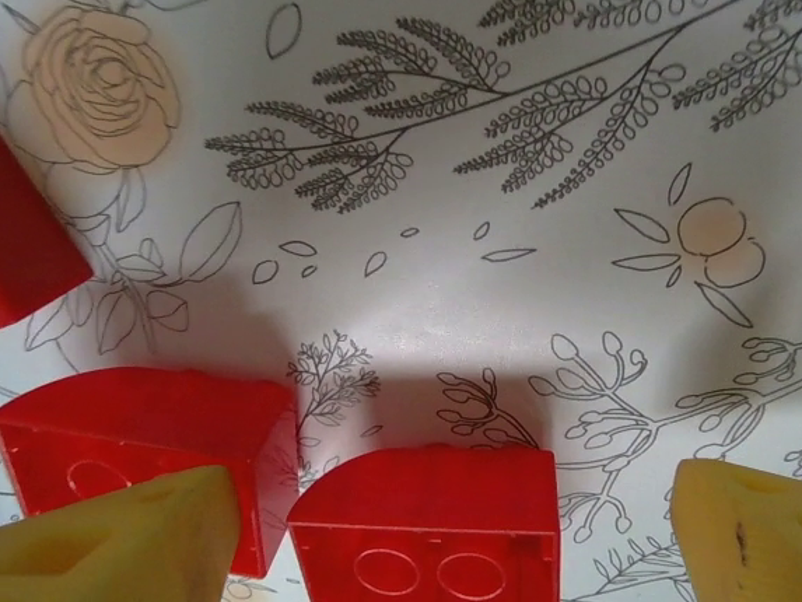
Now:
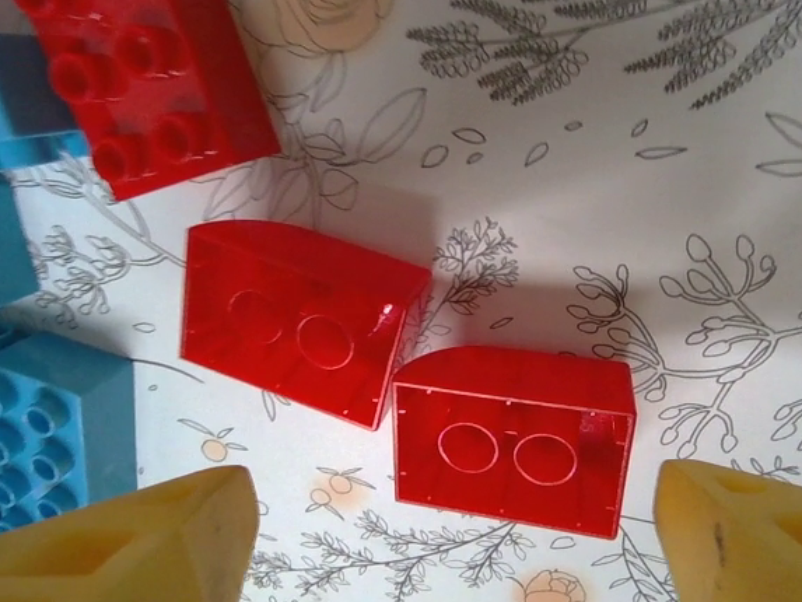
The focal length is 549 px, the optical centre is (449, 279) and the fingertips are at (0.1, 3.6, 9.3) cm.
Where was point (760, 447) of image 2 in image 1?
[654, 526]
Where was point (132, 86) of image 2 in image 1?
out of view
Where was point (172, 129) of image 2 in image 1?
out of view
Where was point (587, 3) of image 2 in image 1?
[400, 101]
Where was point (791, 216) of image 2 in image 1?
[655, 309]
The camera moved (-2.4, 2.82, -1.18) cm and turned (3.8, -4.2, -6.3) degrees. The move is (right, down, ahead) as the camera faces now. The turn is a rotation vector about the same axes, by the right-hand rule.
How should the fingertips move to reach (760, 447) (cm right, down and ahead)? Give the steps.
Match in image 1: (654, 526)
Lens distortion: small
Without the rotation = (654, 526) rotated by (-3.8, 4.2, 6.3) degrees = (677, 604)
Parallax in y = 604 − 447 = 157 px
Pixels from centre = 604 − 279 = 325 px
Depth = (focal length × move down − pixels from centre × move ahead) ÷ parallax = (549 × 2.82 − 325 × (-1.18)) ÷ 157 = (1548.18 − (-383.5)) ÷ 157 = 1931.68 ÷ 157 = 12.3 cm
Right of the camera = (x − centre x) × depth ÷ focal length = (760 − 449) × 12.3 ÷ 549 = 7.0 cm
Down from the camera = (y − centre y) × depth ÷ focal length = (447 − 279) × 12.3 ÷ 549 = 3.8 cm
Offset = (right, down, depth) − fingertips = (7.0, 3.8, 12.3) − (0.1, 3.6, 9.3) = (6.9, 0.2, 3.0) cm
Would the fingertips close on that exact spot? no
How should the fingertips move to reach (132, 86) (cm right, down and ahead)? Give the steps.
Match in image 1: out of view, so can't triangulate
Depth ≈ 10.6 cm
Right of the camera = (x − centre x) × depth ÷ focal length = (132 − 449) × 10.6 ÷ 549 = -6.1 cm
Down from the camera = (y − centre y) × depth ÷ focal length = (86 − 279) × 10.6 ÷ 549 = -3.7 cm
Offset = (right, down, depth) − fingertips = (-6.1, -3.7, 10.6) − (0.1, 3.6, 9.3) = (-6.2, -7.3, 1.3) cm
Would the fingertips close on that exact spot? no
